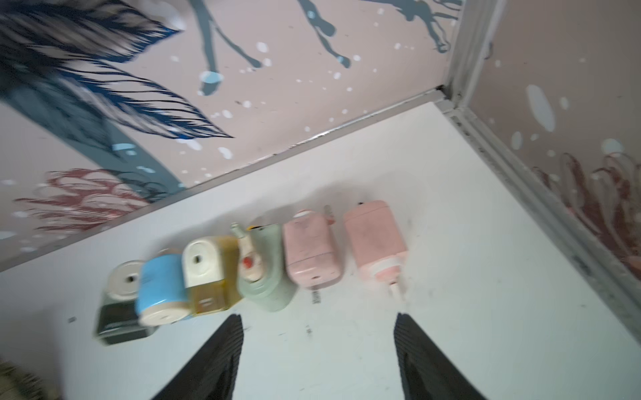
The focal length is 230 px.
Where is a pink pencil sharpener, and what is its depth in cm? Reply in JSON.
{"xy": [314, 270], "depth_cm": 23.8}
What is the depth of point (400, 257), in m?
0.229
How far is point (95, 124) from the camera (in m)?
0.342
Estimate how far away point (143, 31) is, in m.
0.277
